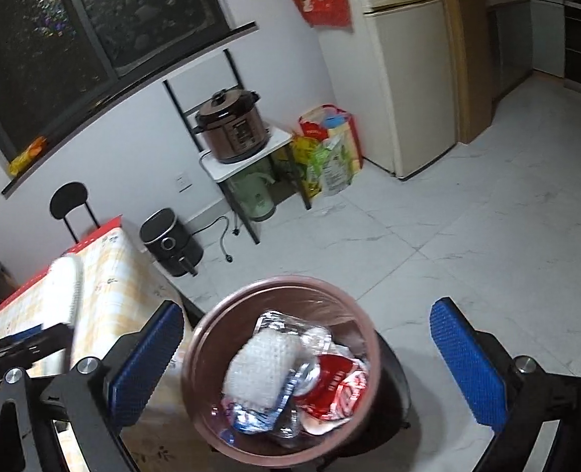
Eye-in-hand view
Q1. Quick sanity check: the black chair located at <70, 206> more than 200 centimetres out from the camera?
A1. no

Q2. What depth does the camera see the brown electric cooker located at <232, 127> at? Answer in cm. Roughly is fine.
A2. 116 centimetres

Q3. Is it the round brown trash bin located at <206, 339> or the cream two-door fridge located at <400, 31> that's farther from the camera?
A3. the cream two-door fridge

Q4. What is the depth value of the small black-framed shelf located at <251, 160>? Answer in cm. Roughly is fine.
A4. 127 centimetres

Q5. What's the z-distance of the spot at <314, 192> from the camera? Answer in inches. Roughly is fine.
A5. 64 inches

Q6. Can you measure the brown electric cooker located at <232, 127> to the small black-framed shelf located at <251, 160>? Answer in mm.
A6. 175 millimetres

